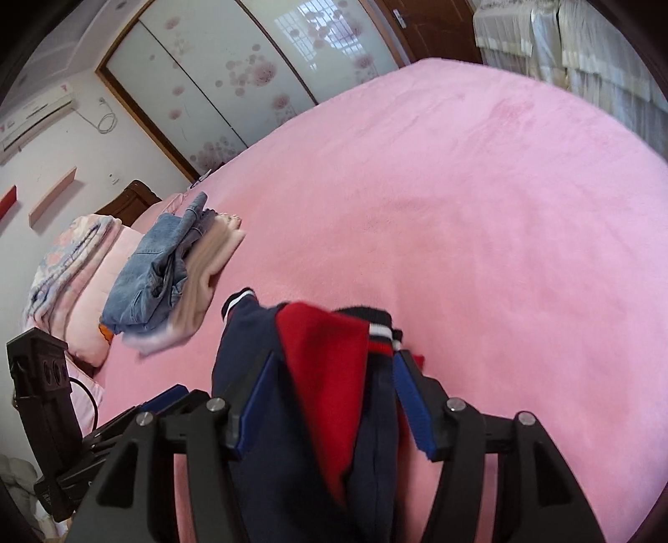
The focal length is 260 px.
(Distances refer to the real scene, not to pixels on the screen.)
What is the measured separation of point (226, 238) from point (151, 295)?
200 mm

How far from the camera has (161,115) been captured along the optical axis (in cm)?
150.2

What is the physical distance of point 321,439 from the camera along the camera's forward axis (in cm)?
10.9

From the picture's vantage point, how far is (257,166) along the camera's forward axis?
0.792 meters

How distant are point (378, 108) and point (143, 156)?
7.049ft

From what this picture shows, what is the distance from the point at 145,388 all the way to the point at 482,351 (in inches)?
20.35

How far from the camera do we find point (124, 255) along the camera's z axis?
787mm

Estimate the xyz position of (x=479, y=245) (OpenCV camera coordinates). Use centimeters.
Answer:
(12.1, -3.5, 18.7)

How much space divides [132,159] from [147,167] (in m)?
0.172

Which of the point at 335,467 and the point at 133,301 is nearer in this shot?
the point at 335,467

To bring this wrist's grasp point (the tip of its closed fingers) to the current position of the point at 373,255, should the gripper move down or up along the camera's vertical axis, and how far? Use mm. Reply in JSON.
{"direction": "up", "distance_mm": 67}

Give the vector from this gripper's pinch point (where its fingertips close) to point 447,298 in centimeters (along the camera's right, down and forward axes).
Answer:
(8.4, -2.8, 5.2)

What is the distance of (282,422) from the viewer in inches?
4.44

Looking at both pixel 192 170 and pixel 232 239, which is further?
pixel 192 170

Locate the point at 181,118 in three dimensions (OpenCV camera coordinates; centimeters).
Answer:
(-135.0, -148.1, 157.4)

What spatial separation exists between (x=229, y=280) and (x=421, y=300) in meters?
0.304

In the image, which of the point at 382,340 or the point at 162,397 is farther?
the point at 162,397

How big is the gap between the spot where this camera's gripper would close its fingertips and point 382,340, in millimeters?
29

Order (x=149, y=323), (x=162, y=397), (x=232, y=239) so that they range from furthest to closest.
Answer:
(x=232, y=239) > (x=149, y=323) > (x=162, y=397)

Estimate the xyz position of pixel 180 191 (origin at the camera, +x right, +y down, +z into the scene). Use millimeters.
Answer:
(-1432, -884, 1935)

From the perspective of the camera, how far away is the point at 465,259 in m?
0.189

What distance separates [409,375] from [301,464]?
2.82 inches

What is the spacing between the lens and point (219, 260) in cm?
42.2

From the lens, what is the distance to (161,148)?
1719mm

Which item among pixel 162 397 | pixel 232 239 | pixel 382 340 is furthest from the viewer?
pixel 232 239

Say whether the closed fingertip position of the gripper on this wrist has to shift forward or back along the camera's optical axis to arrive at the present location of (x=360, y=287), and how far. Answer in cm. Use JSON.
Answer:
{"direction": "forward", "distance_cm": 10.6}

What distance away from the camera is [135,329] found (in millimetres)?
370
